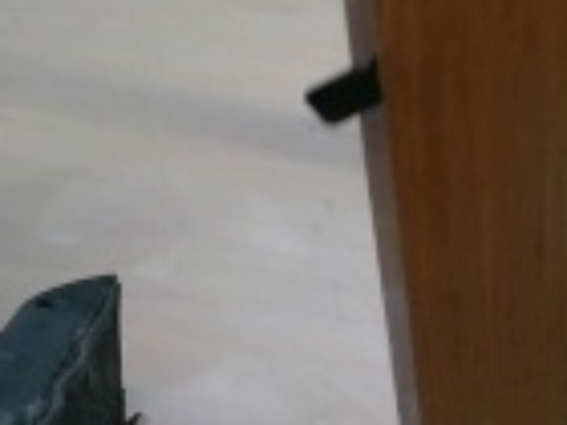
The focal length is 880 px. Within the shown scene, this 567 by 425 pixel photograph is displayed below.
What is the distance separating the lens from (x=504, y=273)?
71 mm

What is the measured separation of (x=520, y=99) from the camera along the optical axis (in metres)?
0.062

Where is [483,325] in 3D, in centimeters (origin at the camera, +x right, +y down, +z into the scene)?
(1.7, 1.0, 7.6)

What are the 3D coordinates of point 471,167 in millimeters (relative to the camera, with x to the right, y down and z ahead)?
(14, -3, 68)

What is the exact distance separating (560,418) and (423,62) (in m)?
0.034

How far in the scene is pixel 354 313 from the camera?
88 mm

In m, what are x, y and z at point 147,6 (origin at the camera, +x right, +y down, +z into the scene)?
(-0.013, -0.019, 0.085)

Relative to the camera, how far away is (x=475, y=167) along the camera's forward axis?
68 mm

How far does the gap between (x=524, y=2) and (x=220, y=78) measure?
33mm

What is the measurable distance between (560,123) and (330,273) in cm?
3.3

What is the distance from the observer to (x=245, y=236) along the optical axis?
0.309 ft

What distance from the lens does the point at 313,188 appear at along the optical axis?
83mm

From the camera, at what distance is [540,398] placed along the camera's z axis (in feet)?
0.250

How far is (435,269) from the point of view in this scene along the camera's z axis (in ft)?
0.249

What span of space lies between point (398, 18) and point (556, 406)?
3.6 cm

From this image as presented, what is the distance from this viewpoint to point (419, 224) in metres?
0.074
